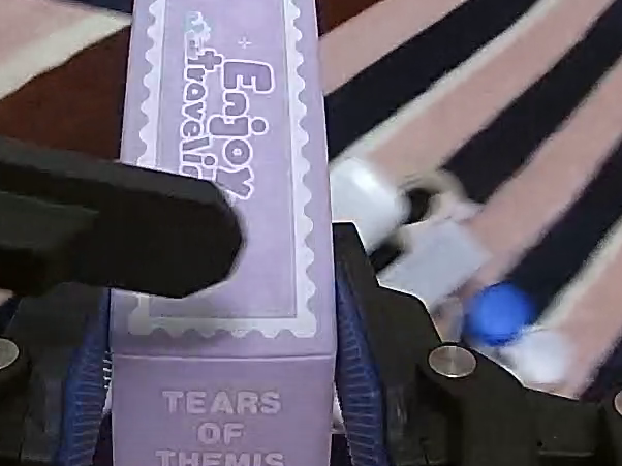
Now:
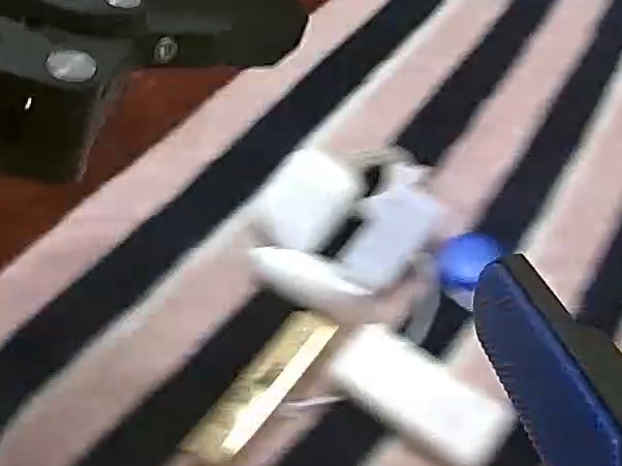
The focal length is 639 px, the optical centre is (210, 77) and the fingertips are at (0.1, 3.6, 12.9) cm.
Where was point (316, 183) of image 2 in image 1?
[359, 198]
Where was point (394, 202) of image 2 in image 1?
[437, 236]
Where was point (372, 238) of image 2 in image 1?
[407, 272]
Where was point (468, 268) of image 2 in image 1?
[498, 323]
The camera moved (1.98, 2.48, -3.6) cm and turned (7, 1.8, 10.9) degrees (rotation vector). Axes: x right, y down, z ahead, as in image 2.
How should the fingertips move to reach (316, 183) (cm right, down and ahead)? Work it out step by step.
In image 1: (359, 198)
Lens distortion: small
With the camera's turn undone = (359, 198) rotated by (-7, -1.8, -10.9) degrees = (370, 250)
Disparity in y = 250 - 183 = 67 px
Pixels from centre = 250 - 77 = 173 px
Depth = (focal length · move down - pixels from centre · move ahead) / disparity = (639 · 2.48 - 173 · (-3.6)) / 67 = (1584.72 - (-622.8)) / 67 = 2207.52 / 67 = 32.9 cm
Right of the camera = (x - centre x) · depth / focal length = (316 - 210) · 32.9 / 639 = 5.5 cm
Down from the camera = (y - centre y) · depth / focal length = (183 - 77) · 32.9 / 639 = 5.5 cm
Offset = (right, down, depth) - fingertips = (5.5, 5.5, 32.9) - (0.1, 3.6, 12.9) = (5.4, 1.9, 20.0) cm
Between the fingers? no
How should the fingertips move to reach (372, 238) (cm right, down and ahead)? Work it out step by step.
In image 1: (407, 272)
Lens distortion: large, but it mostly cancels out here
With the camera's turn undone = (407, 272) rotated by (-7, -1.8, -10.9) degrees = (435, 317)
Disparity in y = 317 - 238 = 79 px
Pixels from centre = 317 - 77 = 240 px
Depth = (focal length · move down - pixels from centre · move ahead) / disparity = (639 · 2.48 - 240 · (-3.6)) / 79 = (1584.72 - (-864)) / 79 = 2448.72 / 79 = 31.0 cm
Right of the camera ≈ 8.2 cm
Down from the camera ≈ 8.1 cm
Offset = (right, down, depth) - fingertips = (8.2, 8.1, 31.0) - (0.1, 3.6, 12.9) = (8.1, 4.5, 18.1) cm
Between the fingers? no
